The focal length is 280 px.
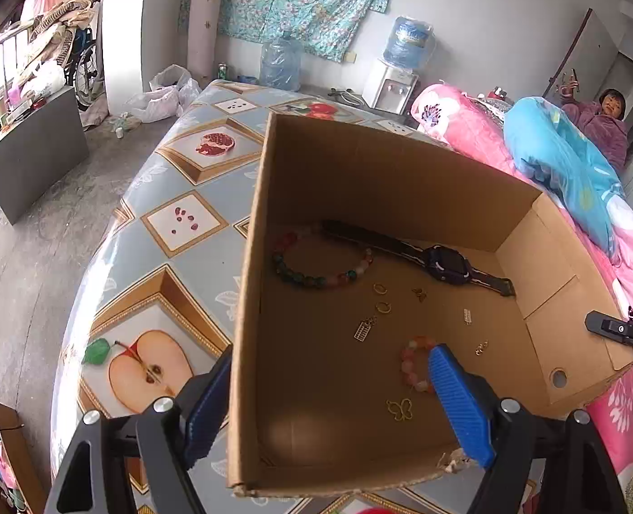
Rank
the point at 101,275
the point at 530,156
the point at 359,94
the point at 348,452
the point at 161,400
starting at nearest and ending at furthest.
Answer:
the point at 161,400
the point at 348,452
the point at 101,275
the point at 530,156
the point at 359,94

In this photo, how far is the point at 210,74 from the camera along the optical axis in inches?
58.75

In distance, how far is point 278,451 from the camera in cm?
13.9

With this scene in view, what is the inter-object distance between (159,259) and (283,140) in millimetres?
144

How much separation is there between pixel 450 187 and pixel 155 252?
0.274 meters

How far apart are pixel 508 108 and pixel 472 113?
0.153 metres

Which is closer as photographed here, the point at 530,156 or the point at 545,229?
the point at 545,229

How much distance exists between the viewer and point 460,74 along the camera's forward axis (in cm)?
158.2

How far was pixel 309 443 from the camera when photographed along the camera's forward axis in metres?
0.144

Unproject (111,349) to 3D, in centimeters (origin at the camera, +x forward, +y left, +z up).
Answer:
(16.0, 15.7, -6.5)

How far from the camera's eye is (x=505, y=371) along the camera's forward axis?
7.74 inches

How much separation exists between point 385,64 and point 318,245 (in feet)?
6.166

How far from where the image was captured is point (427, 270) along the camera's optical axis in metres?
0.248

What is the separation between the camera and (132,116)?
3.785 ft

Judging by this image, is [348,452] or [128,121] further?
[128,121]

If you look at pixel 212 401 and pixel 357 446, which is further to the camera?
pixel 357 446

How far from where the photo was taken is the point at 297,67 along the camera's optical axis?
156.8 centimetres

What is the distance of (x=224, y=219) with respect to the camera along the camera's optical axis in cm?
25.9

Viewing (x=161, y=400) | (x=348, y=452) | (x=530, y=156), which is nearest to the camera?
(x=161, y=400)

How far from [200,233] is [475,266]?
28.7 centimetres

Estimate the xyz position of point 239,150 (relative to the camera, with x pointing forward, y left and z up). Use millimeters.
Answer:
(334, 102, 140)

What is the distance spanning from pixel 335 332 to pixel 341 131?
151 millimetres

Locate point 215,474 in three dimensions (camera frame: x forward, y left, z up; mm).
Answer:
(131, 70, -139)
